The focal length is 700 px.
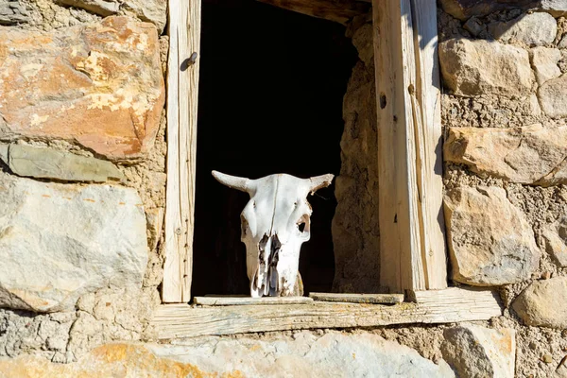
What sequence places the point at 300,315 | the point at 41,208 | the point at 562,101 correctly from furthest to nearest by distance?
1. the point at 562,101
2. the point at 300,315
3. the point at 41,208

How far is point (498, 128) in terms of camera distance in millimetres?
2586

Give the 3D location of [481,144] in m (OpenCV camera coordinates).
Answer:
(0.72, -0.16, 2.52)

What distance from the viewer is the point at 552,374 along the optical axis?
8.20ft

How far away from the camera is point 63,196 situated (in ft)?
6.23

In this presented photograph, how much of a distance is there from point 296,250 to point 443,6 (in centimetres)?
112

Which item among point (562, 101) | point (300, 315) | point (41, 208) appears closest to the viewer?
point (41, 208)

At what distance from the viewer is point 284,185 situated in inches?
97.7

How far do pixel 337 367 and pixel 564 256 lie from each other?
3.26 feet

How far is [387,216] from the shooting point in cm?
260

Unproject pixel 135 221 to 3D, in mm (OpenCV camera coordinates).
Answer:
(-423, 93, 1986)

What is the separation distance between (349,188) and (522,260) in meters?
0.82

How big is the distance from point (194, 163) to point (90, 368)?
707mm

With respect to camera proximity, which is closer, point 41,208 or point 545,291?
point 41,208

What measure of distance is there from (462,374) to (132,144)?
1.34 m

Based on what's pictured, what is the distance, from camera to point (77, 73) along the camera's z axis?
199cm

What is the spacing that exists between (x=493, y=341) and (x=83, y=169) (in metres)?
1.50

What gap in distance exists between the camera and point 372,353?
2.26m

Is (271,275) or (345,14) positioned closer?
(271,275)

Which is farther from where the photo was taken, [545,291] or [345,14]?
[345,14]

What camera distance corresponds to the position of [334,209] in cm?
495

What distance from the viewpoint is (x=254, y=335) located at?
215 centimetres

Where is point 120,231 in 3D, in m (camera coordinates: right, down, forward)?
(-0.46, 0.12, 1.95)
